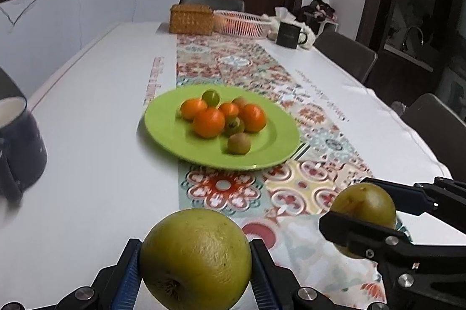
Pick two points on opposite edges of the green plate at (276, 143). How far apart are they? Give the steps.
Actual span ~ 21.2 cm
Opposite edges: (144, 118), (298, 136)
Apparent span = sqrt((298 - 144)**2 + (136 - 118)**2) = 155 px
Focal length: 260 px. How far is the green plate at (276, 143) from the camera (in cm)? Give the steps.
Depth = focal length * actual span / apparent span = 260 * 21.2 / 155 = 35.6 cm
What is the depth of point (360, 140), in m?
0.391
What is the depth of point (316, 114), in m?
0.439
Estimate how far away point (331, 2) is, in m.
1.692
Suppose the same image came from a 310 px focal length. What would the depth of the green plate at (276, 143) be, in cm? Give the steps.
Depth = focal length * actual span / apparent span = 310 * 21.2 / 155 = 42.4 cm
